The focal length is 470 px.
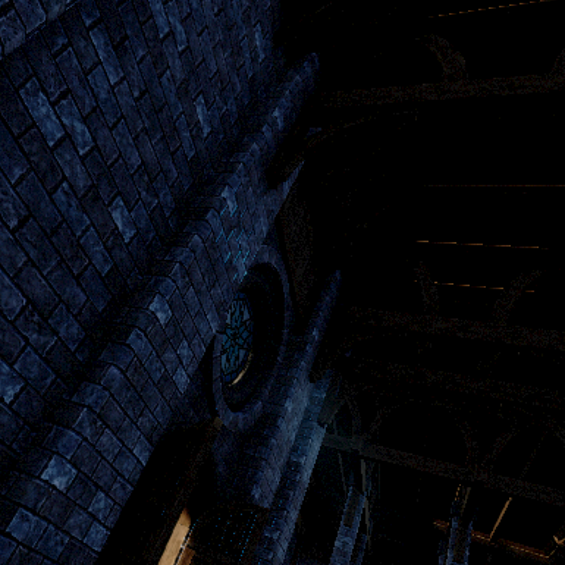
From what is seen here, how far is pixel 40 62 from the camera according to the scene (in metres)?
2.86

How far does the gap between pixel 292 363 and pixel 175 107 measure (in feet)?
15.5

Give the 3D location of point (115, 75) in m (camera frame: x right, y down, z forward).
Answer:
(-1.23, -1.46, 3.49)

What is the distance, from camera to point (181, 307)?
4045 mm

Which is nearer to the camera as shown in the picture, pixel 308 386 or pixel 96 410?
pixel 96 410

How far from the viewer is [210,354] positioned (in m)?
5.29

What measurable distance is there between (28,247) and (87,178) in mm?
711

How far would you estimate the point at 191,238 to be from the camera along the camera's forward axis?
4.23 metres

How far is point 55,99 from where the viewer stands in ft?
9.76

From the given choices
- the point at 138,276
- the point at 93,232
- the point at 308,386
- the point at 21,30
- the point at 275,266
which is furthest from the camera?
the point at 308,386

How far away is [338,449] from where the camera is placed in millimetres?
12907

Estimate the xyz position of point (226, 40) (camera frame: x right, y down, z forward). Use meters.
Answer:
(-0.60, -2.34, 4.98)

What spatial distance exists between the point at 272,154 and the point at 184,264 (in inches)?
84.0

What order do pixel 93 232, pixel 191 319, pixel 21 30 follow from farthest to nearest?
pixel 191 319 → pixel 93 232 → pixel 21 30

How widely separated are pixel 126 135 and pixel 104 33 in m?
0.66

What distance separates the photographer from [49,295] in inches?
118

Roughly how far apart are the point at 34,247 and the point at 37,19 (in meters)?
1.22

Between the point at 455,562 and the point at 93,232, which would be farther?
the point at 455,562

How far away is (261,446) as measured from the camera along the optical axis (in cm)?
679

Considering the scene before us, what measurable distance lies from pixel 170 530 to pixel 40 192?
2.80m

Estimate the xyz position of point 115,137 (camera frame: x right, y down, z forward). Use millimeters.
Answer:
(-1263, -1054, 3523)

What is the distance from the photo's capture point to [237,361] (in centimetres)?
676
